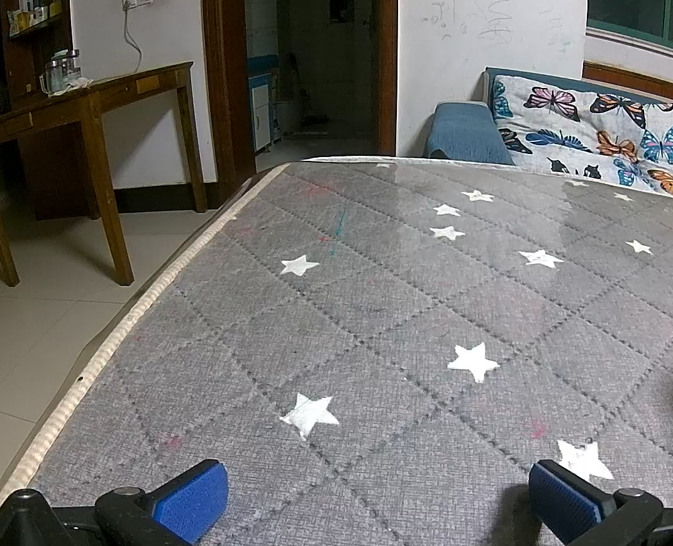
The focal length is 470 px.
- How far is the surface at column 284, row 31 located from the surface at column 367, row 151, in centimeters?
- Around 160.3 cm.
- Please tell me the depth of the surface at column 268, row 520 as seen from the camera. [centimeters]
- Around 13.6 cm.
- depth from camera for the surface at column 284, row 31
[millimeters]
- Around 3687 mm.
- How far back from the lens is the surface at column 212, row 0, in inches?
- Around 72.6 in.
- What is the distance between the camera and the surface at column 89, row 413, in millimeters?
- Around 185 mm.
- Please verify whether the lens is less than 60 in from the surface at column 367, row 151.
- No.
